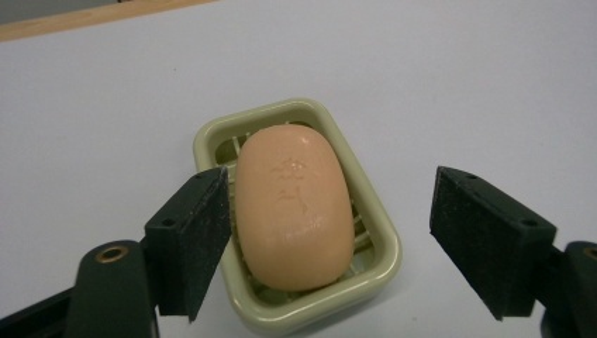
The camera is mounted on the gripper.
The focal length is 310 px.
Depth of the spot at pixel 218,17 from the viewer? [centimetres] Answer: 28.8
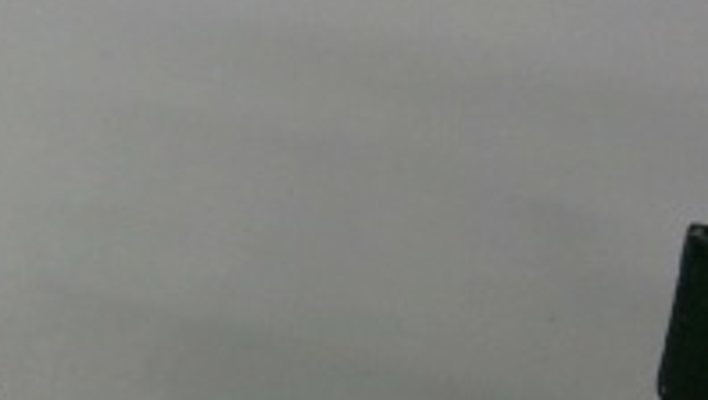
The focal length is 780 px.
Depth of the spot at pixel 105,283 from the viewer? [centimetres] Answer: 13.3
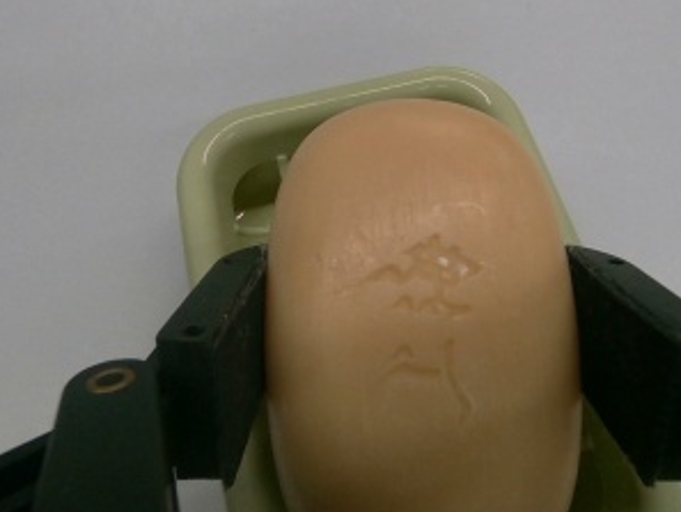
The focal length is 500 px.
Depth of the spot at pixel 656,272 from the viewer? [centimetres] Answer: 13.8
